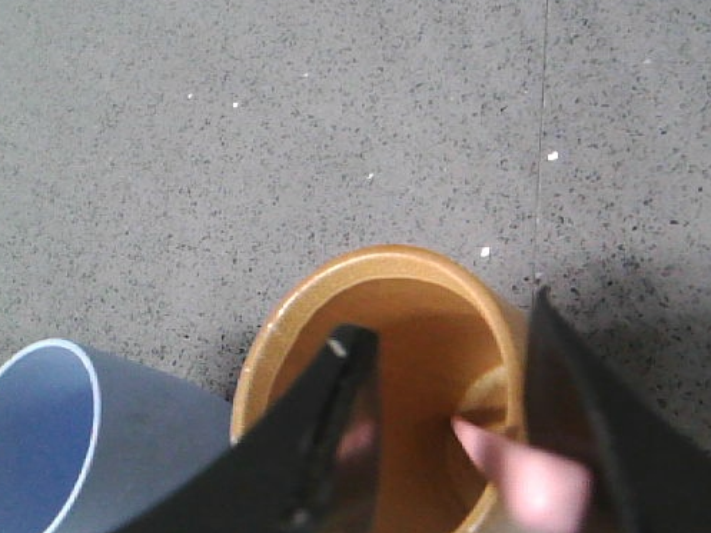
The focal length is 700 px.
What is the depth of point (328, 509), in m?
0.077
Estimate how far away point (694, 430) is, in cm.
25.7
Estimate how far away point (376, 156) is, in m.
0.381
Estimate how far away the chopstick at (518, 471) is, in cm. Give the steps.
Physical size ≈ 1.0 cm
Endpoints: (505, 509), (528, 445)
Size in the image = √((528 − 505)² + (509 − 445)²) = 68 px
Depth = focal length × physical size / size in the image = 700 × 1.0 / 68 = 10.3 cm
